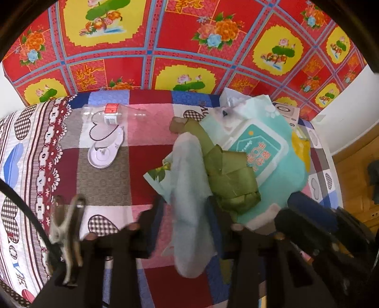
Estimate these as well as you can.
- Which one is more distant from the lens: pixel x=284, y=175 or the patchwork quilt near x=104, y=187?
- The patchwork quilt near x=104, y=187
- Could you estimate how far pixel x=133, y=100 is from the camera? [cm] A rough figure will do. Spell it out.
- Twenty-two centimetres
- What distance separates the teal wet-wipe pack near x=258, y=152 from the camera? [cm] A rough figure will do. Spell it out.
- Fifteen centimetres
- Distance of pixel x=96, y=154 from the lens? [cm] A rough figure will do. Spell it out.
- Seventeen centimetres
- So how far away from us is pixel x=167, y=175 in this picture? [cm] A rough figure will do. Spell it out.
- Fifteen centimetres
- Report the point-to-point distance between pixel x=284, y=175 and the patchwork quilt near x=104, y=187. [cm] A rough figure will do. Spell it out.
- Twenty-one centimetres
